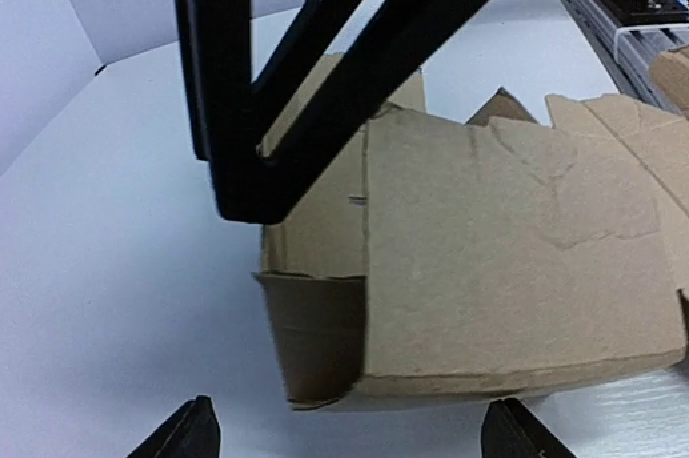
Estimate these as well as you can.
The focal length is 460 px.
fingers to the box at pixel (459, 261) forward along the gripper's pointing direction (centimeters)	1.4
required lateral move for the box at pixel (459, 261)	right
